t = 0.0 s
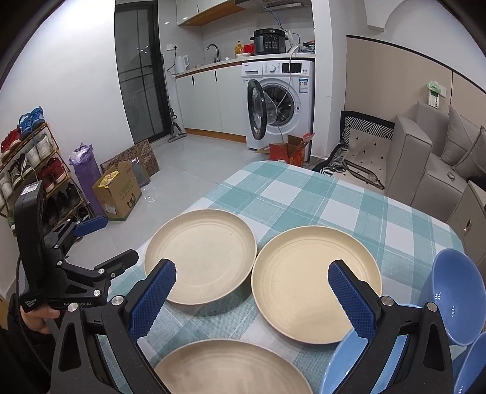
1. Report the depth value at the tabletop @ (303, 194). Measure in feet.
1.4 feet.
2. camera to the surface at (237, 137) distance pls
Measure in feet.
6.4 feet.
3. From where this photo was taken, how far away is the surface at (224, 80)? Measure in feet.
5.2 feet.
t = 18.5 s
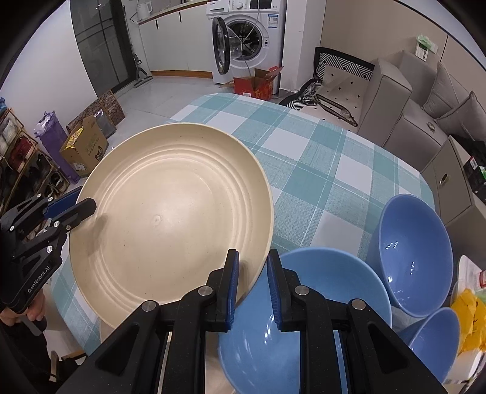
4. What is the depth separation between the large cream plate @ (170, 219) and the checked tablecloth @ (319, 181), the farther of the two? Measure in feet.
0.5 feet.
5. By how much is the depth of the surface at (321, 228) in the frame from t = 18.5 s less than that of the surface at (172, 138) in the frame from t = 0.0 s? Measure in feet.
6.7 feet.
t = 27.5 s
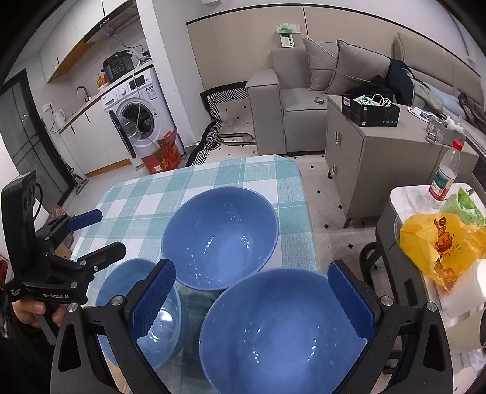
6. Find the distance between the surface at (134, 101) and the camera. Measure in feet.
3.8 feet.
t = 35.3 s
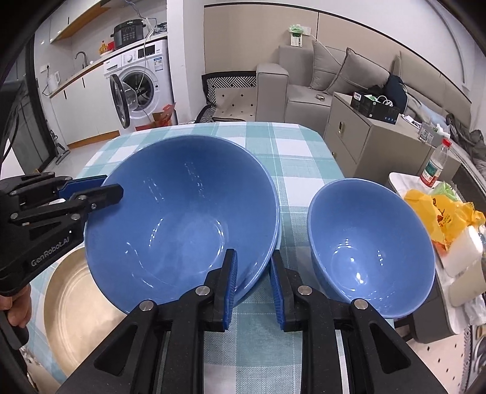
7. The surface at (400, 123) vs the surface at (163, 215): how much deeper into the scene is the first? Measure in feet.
1.2 feet.
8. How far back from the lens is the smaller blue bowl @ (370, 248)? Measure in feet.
0.7 feet.
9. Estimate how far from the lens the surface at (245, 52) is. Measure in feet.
4.5 feet.
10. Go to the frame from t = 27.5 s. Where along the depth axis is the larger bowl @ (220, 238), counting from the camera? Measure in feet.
1.0 feet.
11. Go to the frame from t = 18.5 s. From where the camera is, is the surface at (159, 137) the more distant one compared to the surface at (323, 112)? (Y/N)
N.
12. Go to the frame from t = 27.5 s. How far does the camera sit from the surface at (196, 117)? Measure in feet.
4.9 feet.
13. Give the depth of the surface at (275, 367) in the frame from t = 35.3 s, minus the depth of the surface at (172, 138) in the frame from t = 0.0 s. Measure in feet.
-7.1 feet.
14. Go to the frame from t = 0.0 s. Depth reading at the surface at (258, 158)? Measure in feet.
5.2 feet.
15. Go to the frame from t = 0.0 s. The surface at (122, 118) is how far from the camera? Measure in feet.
4.1 feet.
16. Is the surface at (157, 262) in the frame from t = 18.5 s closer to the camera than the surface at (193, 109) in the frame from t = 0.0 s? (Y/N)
Y.
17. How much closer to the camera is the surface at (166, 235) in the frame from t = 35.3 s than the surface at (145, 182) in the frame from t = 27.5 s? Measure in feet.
1.2 feet.
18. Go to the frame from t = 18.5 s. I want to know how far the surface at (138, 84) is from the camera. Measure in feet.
5.7 feet.
